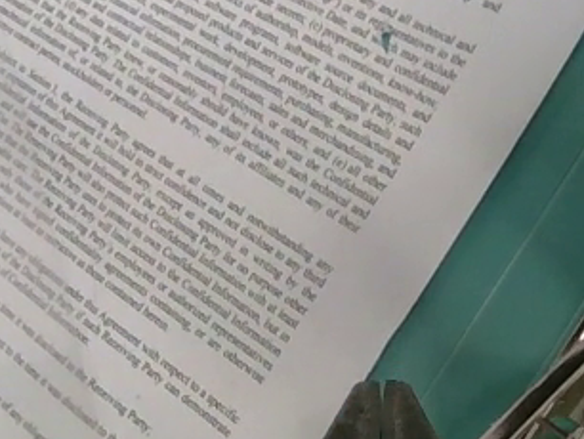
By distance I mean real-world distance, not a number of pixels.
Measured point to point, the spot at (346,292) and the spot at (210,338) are 4.1 cm apart.
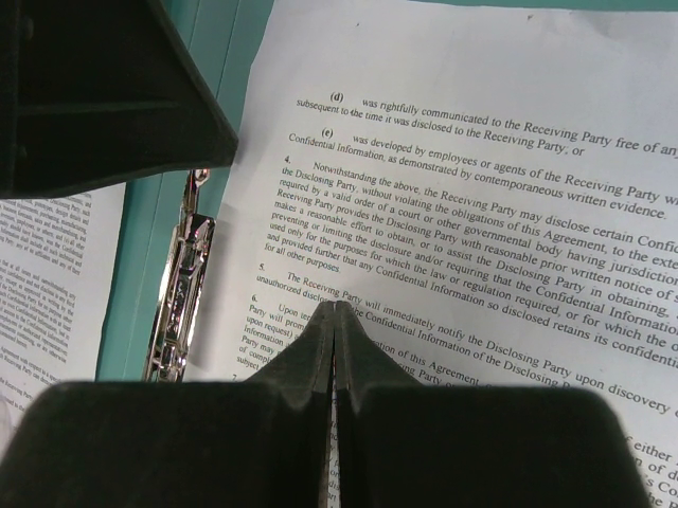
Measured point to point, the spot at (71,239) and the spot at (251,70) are 13.1 cm apart.
